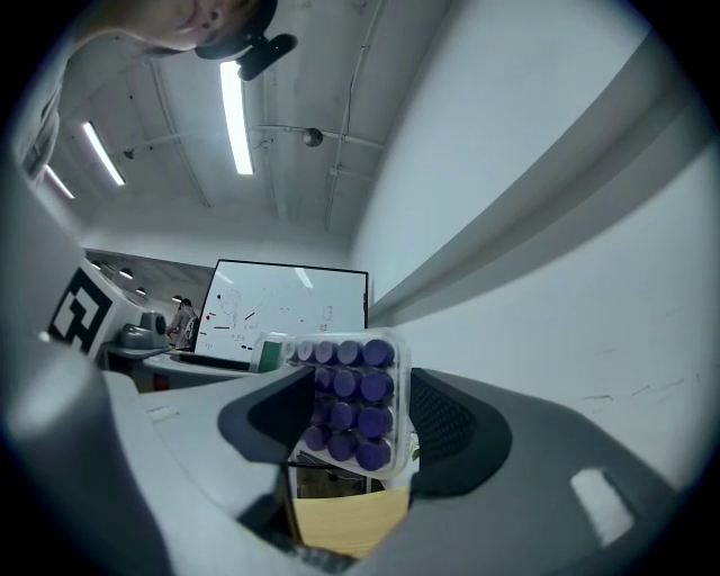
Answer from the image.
Query: I'd like to know how much farther the surface at x=291, y=215 is than the surface at x=311, y=288 from where the camera is.
Result: About 1.54 m.
Query: Is the surface at x=279, y=156 nearer to the point the photo was taken from than the surface at x=504, y=329?
Result: No.
Query: What's the camera's distance to the surface at x=349, y=137?
Result: Somewhere near 1.33 m.
